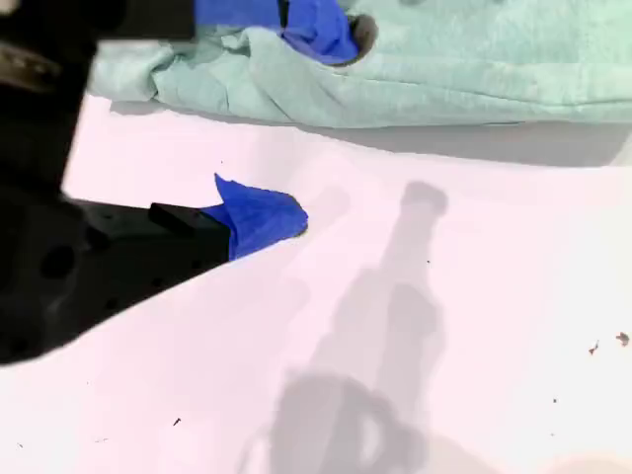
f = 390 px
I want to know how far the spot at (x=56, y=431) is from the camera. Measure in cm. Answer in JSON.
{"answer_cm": 24.0}
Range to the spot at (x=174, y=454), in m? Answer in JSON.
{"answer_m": 0.184}
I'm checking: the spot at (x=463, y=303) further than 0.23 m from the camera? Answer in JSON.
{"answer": false}
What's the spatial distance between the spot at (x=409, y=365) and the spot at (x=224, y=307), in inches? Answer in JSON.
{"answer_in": 3.8}
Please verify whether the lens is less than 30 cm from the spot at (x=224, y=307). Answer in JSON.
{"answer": true}
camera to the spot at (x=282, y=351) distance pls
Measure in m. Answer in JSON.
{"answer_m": 0.169}
